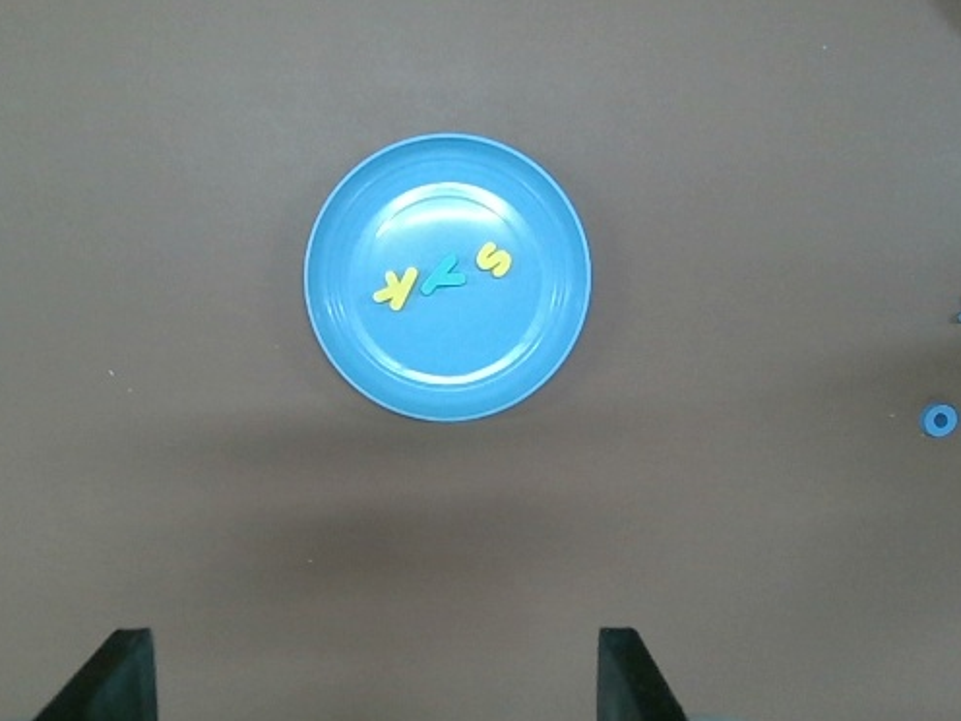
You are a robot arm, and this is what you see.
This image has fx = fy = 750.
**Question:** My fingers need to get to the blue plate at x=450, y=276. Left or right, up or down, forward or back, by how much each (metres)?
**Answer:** The move is 0.027 metres to the right, 0.090 metres up and 0.376 metres forward.

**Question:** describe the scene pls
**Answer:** A round blue dish sits on a plain grey-brown surface with a few small foam-like letters on it. A small blue ring lies off at the right edge, with a bit of something else blue above it. Two dark gripper fingers show at the bottom of the frame.

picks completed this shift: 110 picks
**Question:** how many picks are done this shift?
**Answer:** 110 picks

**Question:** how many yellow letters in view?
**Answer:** two

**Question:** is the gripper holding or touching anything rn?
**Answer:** no, nothing visible between the fingers

